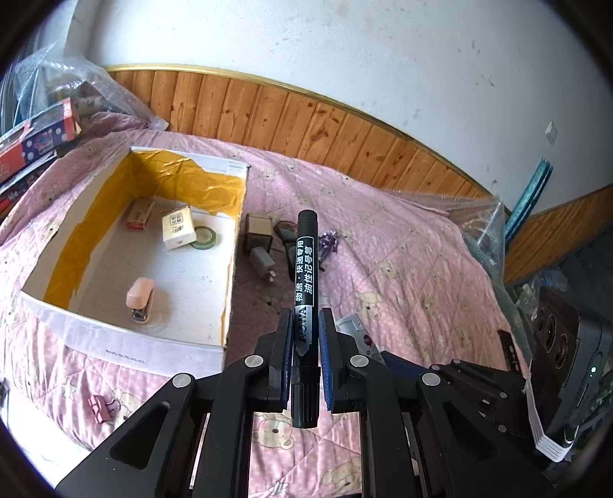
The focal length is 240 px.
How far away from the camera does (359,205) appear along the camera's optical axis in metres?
0.662

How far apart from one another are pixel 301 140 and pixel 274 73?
0.236 metres

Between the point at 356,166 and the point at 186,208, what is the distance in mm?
581

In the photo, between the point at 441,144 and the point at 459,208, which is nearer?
the point at 441,144

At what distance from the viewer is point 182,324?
0.268 meters

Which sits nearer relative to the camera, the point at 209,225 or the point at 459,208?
the point at 209,225

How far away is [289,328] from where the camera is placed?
10.4cm

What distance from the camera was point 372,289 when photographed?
1.390ft

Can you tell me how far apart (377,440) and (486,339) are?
0.639 metres

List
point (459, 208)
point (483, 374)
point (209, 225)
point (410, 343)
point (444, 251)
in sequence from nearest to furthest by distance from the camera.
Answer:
point (483, 374) → point (410, 343) → point (209, 225) → point (444, 251) → point (459, 208)

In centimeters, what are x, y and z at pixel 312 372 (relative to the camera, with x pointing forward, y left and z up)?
(10.6, -0.4, -5.8)

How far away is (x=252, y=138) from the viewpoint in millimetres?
675

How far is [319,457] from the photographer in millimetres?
203

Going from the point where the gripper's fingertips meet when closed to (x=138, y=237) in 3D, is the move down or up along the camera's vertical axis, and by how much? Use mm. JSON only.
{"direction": "up", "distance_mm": 63}

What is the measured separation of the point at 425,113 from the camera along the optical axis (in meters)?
0.595

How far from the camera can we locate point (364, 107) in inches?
23.82

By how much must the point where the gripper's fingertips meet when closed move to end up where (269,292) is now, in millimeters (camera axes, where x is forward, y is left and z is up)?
(225, 51, -24)

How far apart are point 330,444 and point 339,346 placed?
234 millimetres

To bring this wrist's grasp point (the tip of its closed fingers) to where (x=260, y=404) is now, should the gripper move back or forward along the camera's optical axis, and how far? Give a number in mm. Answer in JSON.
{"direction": "back", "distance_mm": 65}

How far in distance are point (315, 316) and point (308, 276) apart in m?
0.023

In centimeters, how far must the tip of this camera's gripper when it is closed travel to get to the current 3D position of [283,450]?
20.2

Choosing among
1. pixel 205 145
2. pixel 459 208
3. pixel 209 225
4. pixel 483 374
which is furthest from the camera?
pixel 459 208

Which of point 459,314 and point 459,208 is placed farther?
point 459,208

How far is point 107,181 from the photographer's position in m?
0.251

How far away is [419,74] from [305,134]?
1.396 feet

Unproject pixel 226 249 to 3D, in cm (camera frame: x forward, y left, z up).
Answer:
(37.9, 12.8, 0.7)

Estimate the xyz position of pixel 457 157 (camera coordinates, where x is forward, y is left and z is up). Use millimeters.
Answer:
(691, -574, 360)
